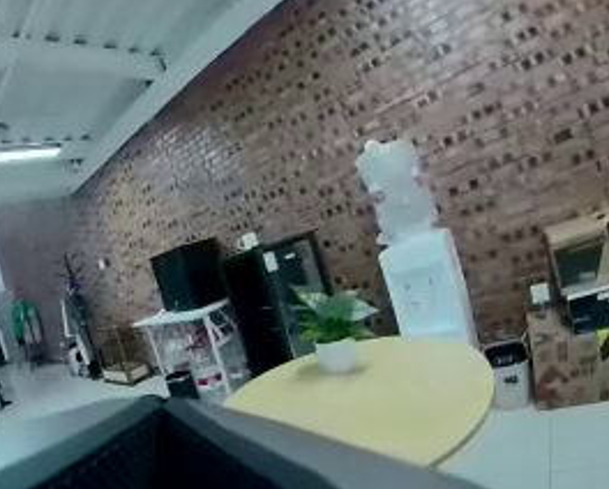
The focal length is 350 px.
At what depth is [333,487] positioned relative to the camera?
0.213 ft

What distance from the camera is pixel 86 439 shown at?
6.5 centimetres

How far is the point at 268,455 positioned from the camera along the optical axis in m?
0.074

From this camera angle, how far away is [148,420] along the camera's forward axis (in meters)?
0.087

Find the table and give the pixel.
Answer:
(404, 393)

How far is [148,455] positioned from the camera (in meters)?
0.088

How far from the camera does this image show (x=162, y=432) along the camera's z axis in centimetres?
9.1

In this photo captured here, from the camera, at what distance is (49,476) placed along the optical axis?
0.162ft

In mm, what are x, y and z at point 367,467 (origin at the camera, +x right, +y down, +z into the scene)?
(16, 47, 73)

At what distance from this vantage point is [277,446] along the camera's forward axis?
78 millimetres
